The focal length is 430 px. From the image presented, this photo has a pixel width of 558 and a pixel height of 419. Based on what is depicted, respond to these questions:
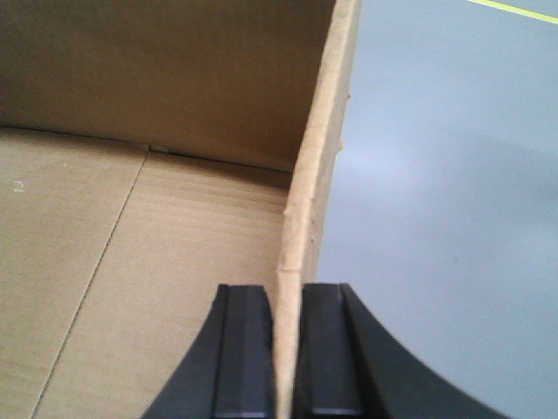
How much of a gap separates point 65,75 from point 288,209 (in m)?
0.237

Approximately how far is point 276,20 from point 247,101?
0.237 feet

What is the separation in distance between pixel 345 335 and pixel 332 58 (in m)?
0.082

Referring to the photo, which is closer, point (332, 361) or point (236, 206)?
point (332, 361)

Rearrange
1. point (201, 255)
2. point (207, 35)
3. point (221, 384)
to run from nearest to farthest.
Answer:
point (221, 384) < point (207, 35) < point (201, 255)

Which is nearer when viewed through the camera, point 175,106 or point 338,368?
point 338,368

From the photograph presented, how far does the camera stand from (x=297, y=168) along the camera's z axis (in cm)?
11.8

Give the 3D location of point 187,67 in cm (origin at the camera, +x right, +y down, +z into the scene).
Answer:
(-5.2, -7.4, 25.0)

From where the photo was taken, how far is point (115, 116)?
31.7 cm

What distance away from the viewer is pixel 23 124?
355mm

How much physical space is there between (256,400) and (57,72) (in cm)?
27.8

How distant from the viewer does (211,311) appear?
0.331ft

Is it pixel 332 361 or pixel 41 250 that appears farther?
pixel 41 250

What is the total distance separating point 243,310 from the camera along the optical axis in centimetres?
9.8

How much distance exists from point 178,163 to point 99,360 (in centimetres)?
15.1

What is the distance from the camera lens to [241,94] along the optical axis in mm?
261

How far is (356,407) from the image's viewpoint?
75 millimetres

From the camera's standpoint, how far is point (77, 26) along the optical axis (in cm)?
24.3

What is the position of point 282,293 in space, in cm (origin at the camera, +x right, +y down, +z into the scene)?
(0.1, 2.3, 10.0)

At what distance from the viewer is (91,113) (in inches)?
12.61

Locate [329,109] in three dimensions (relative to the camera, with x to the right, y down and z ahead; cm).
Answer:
(1.5, -2.4, 12.2)

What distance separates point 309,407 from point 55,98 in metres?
0.308

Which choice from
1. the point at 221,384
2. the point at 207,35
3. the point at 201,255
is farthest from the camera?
the point at 201,255
